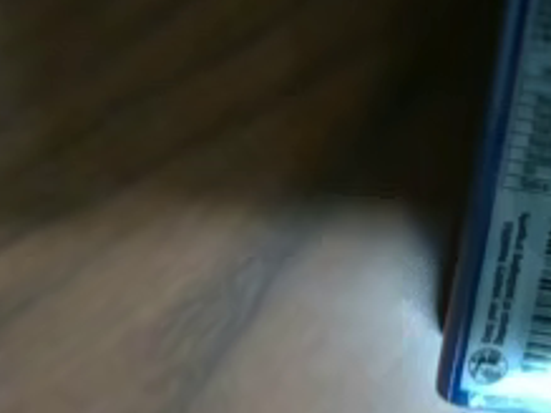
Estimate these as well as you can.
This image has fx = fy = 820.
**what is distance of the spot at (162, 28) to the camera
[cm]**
13.9

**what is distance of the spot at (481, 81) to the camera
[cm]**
12.9

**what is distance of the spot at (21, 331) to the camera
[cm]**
15.9

